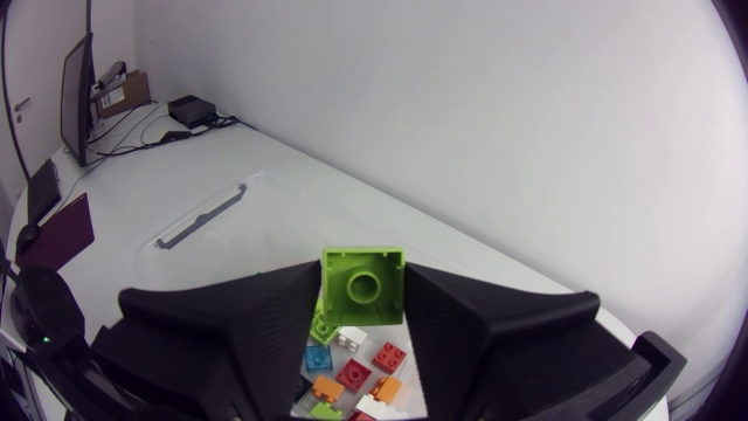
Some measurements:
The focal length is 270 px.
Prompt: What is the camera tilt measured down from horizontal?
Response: 41°

